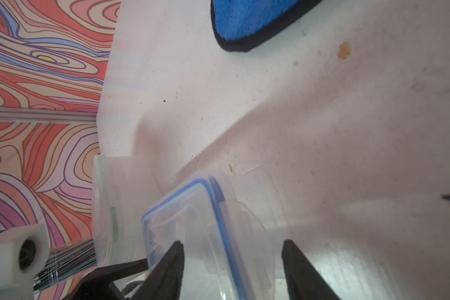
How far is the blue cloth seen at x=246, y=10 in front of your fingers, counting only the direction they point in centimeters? The gripper's remaining advance to be level with the blue cloth is 9.5 centimeters.
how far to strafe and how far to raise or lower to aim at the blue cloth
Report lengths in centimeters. Centering the claw on the blue cloth means moving it 0.9 centimeters to the right and 11.4 centimeters up.
